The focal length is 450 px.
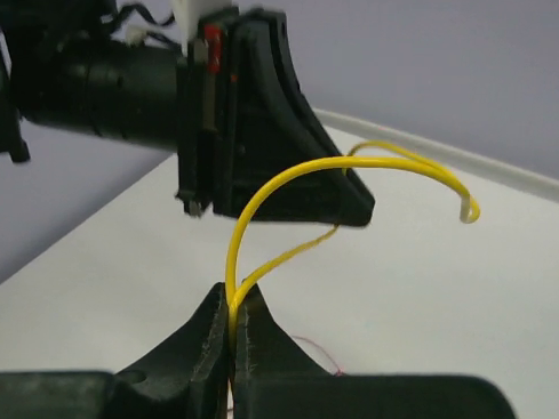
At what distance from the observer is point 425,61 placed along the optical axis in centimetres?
64.5

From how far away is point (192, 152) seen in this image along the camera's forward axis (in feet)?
0.74

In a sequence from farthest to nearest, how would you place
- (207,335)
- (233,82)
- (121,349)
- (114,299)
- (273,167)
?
(114,299), (121,349), (273,167), (233,82), (207,335)

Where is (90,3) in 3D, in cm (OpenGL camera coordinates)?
(-9.2, 10.0, -21.9)

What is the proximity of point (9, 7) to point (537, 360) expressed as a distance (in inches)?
20.14

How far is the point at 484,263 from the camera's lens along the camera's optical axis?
54.0cm

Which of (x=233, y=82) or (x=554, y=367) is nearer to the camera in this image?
(x=233, y=82)

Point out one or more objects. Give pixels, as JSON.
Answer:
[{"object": "yellow wire", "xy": [232, 265]}]

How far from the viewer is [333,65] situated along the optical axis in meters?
0.77

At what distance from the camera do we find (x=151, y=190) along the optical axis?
751 mm

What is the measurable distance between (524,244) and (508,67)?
0.22m

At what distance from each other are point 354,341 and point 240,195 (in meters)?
0.31

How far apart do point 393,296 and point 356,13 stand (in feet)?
1.35

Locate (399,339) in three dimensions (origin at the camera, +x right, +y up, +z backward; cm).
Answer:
(12.9, -14.1, -48.7)

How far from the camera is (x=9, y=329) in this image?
583mm

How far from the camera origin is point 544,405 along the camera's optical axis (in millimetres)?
416

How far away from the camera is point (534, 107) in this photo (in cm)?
58.1

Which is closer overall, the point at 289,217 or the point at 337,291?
the point at 289,217
